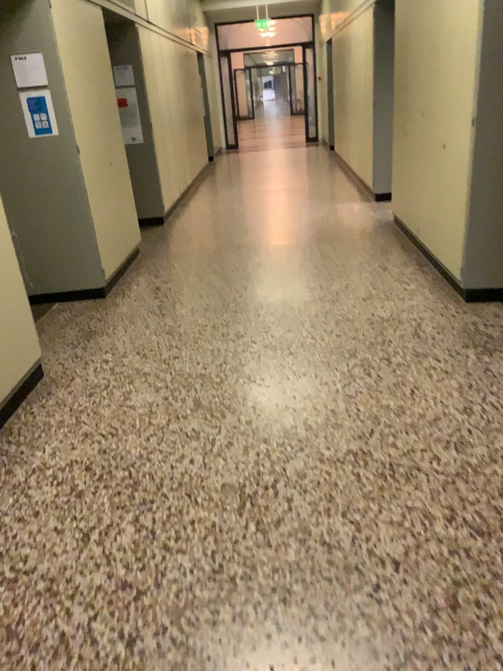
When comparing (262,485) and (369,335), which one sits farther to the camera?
(369,335)

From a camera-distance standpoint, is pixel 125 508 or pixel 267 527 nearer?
pixel 267 527

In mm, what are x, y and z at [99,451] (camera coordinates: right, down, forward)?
(-693, 564, 2555)

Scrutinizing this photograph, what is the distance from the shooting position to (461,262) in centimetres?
361

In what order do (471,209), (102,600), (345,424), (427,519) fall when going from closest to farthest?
(102,600), (427,519), (345,424), (471,209)

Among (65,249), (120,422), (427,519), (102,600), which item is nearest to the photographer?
(102,600)

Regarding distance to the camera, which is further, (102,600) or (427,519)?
(427,519)

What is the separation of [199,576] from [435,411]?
1368 millimetres

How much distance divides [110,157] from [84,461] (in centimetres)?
294

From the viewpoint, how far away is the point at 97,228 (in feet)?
14.1

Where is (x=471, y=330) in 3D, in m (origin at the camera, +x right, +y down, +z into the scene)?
(1.36, 0.01, 3.42)

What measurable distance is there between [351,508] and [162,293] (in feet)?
9.25

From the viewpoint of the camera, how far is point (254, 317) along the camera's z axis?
3887 millimetres

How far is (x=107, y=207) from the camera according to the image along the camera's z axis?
178 inches

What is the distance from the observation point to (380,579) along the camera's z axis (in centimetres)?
177

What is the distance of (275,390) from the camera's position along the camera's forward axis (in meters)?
2.94

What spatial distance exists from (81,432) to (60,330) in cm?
144

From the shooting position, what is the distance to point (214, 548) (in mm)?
1954

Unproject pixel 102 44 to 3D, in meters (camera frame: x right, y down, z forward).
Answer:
(-1.24, -2.36, 4.63)

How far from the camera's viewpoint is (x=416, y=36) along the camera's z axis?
14.4 feet

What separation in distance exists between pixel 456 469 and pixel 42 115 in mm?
3507

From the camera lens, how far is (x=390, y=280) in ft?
14.3

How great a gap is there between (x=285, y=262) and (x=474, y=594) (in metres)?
3.60
